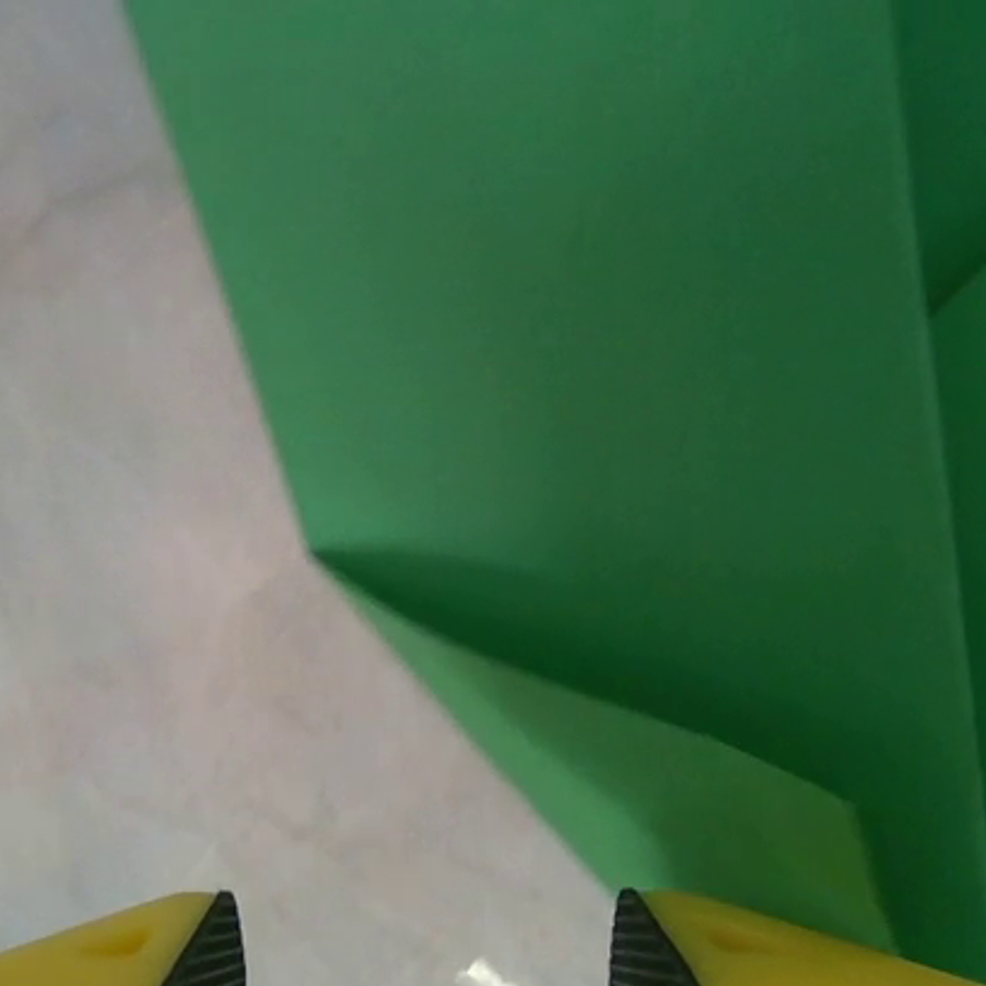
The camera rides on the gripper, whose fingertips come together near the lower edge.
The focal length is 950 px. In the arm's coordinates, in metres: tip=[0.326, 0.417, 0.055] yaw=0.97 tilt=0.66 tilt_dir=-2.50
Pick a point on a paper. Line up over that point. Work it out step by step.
Paper: pixel (615, 362)
Where the gripper would land: (595, 794)
Offset right in the image ≈ 0.002 m
Offset up in the image ≈ 0.054 m
Image right, in the arm's axes = (cos(yaw), sin(yaw)) = (cos(0.97), sin(0.97)) = (0.565, 0.825)
Image up, in the arm's axes = (-sin(yaw), cos(yaw)) = (-0.825, 0.565)
Move = offset right * image right + offset up * image up = 0.002 * (0.565, 0.825) + 0.054 * (-0.825, 0.565) = (-0.043, 0.032) m
Target = tip + move = (0.326, 0.417) + (-0.043, 0.032) = (0.283, 0.449) m
Distance to move = sqrt((-0.043)^2 + 0.032^2) = 0.054 m
Lined up to begin with (within 0.02 m)? 0.054 >= 0.02, so no
